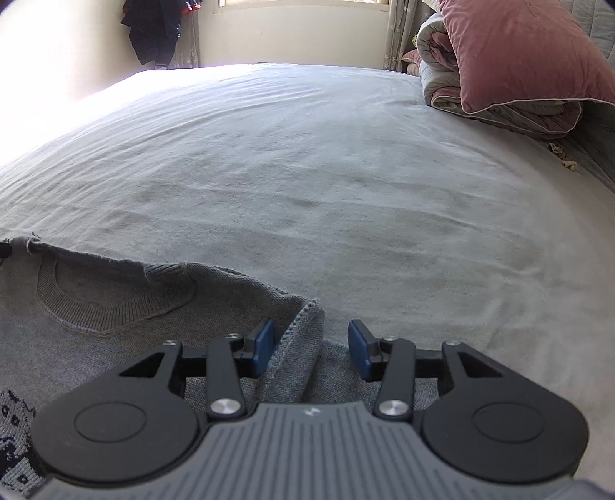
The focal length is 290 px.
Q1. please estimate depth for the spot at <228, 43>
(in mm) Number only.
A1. 1796

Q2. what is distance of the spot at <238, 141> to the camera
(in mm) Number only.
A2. 375

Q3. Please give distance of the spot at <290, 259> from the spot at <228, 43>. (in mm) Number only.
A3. 2445

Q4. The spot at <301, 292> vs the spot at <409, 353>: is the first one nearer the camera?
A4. no

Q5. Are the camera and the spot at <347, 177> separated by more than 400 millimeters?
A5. no

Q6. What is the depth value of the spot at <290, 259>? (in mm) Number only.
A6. 209

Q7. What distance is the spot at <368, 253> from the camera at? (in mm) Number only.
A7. 214

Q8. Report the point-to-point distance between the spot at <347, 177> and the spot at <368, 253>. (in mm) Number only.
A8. 120

